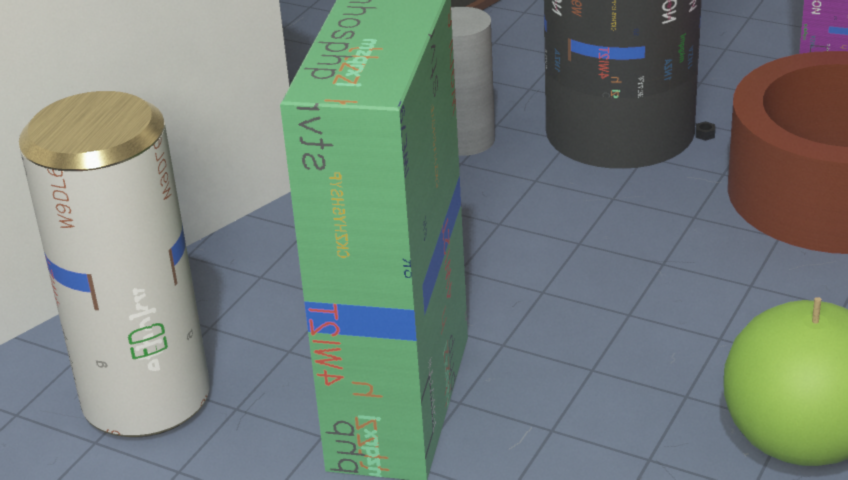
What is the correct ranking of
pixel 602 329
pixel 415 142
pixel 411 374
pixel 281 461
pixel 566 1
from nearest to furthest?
pixel 415 142, pixel 411 374, pixel 281 461, pixel 602 329, pixel 566 1

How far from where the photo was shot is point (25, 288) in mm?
686

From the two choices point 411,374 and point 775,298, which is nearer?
point 411,374

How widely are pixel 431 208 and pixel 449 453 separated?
0.341ft

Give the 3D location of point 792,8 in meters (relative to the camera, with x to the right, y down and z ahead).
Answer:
(0.212, -0.133, 0.908)

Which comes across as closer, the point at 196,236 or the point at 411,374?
the point at 411,374

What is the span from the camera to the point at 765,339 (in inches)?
22.73

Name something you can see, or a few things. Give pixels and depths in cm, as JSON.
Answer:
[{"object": "nut", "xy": [705, 130], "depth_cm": 79.3}]

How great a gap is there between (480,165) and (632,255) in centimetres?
10.7

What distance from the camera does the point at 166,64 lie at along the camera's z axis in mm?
692

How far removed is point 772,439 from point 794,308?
50mm

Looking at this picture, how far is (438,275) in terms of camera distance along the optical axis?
59.6 cm

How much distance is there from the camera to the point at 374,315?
1.837 ft

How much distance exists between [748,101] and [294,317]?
0.762 feet

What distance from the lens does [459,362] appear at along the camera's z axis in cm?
65.6

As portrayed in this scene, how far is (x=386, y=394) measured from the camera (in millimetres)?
580

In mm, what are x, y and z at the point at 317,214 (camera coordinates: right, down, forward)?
(-36, -9, 539)

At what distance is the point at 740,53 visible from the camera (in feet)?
2.85
